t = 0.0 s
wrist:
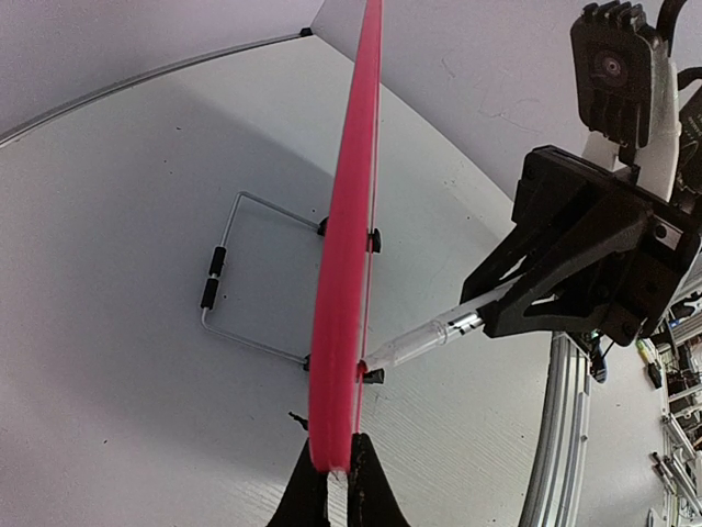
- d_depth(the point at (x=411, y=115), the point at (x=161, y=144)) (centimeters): 32.8
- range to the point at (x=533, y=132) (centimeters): 66.0
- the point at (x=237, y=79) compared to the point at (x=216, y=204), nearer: point at (x=216, y=204)
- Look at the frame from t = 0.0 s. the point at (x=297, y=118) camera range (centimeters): 51.1
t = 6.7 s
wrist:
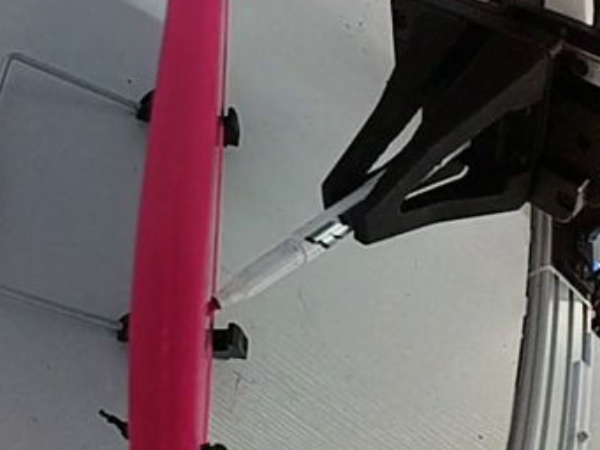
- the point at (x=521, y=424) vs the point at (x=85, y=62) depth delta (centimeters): 10.9
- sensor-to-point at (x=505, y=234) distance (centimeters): 60.8
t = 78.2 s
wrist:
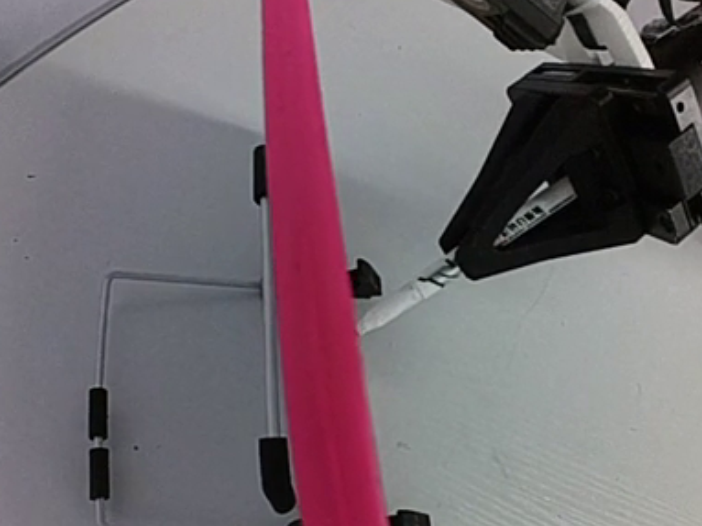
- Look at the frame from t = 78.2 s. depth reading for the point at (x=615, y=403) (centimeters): 39.5
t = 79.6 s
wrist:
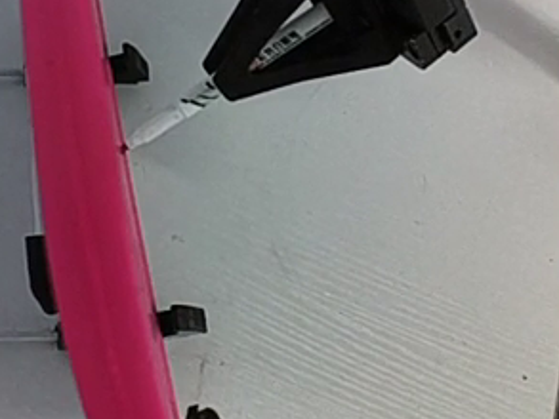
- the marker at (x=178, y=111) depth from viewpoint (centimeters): 28.7
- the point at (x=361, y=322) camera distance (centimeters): 38.6
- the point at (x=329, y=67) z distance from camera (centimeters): 27.8
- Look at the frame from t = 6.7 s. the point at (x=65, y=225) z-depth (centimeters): 32.2
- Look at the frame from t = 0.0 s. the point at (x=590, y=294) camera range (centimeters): 14.3
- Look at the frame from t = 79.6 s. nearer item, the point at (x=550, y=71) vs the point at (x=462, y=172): point at (x=462, y=172)
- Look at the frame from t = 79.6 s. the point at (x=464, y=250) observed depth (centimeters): 44.2
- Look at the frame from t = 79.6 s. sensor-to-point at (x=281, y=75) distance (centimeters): 27.9
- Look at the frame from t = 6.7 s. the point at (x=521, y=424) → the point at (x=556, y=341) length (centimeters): 11.1
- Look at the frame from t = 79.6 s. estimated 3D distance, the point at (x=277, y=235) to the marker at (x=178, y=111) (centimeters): 12.4
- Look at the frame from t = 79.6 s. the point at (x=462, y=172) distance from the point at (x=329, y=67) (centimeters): 22.6
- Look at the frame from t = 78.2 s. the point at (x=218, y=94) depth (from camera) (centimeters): 49.5
